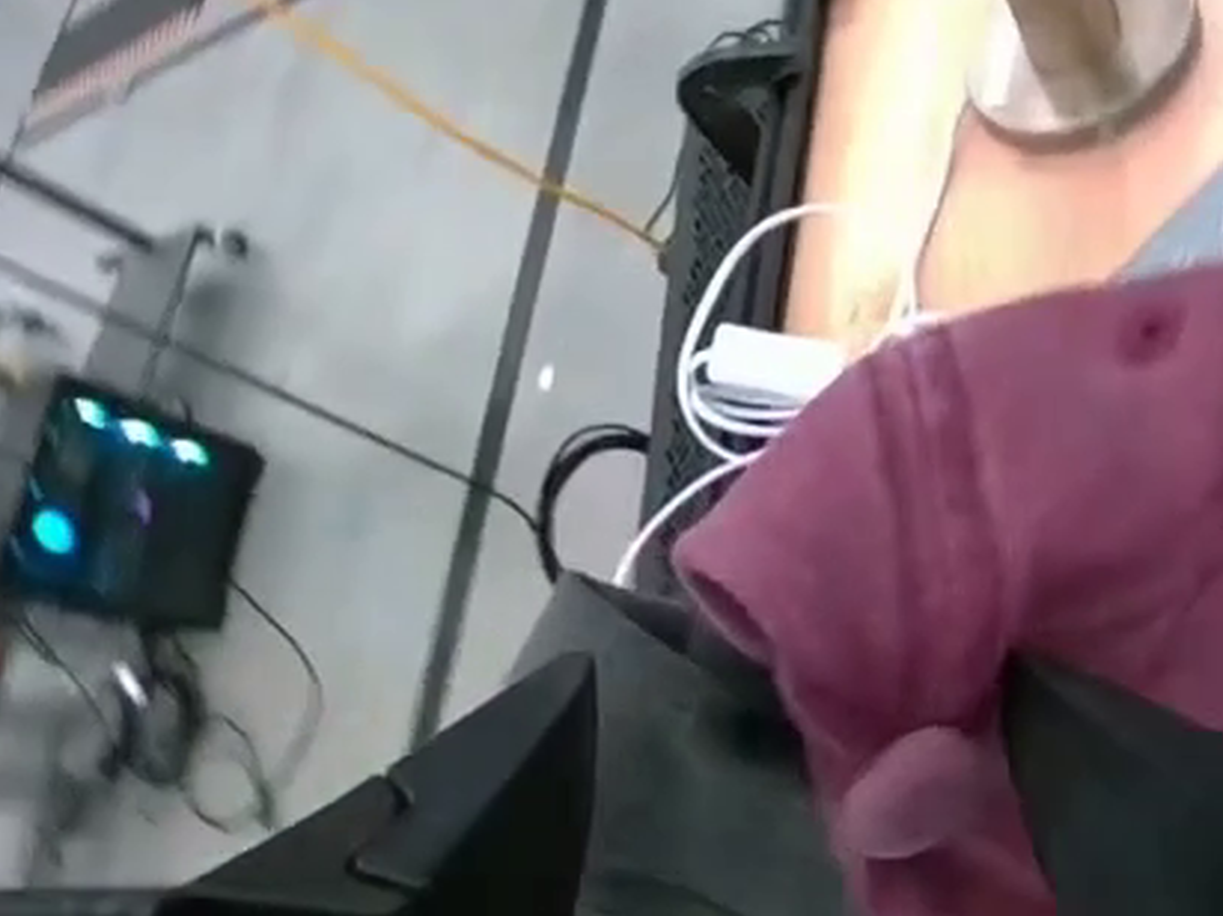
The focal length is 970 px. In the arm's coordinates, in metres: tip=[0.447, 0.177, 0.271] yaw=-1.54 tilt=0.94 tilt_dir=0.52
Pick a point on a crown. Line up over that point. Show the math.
Crown: pixel (923, 789)
Going straight down, the gripper lands at: (809, 689)
Error right in the image ≈ 0.008 m
Error up in the image ≈ -0.010 m
Image right, in the arm's axes = (cos(yaw), sin(yaw)) = (cos(-1.54), sin(-1.54)) = (0.031, -1.000)
Image up, in the arm's axes = (-sin(yaw), cos(yaw)) = (1.000, 0.031)
Move = error right × image right + error up × image up = 0.008 × (0.031, -1.000) + (-0.010) × (1.000, 0.031) = (-0.010, -0.008) m
New position = tip + move = (0.447, 0.177) + (-0.010, -0.008) = (0.437, 0.169) m
Length of the move = √((-0.010)² + (-0.008)²) = 0.013 m
Lined up to begin with (within 0.02 m)? 0.013 < 0.02, so yes
